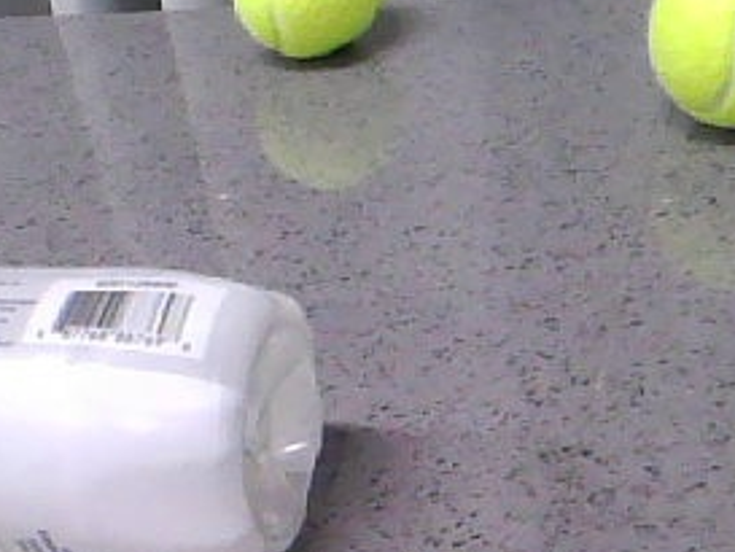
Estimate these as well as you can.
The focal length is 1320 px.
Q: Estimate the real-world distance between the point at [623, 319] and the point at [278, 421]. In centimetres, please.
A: around 13 centimetres
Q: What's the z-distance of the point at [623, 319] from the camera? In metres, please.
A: around 0.39 metres
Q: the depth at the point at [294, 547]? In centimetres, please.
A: around 33 centimetres
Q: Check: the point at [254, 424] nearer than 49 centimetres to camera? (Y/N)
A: Y
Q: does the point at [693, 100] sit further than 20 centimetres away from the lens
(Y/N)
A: Y
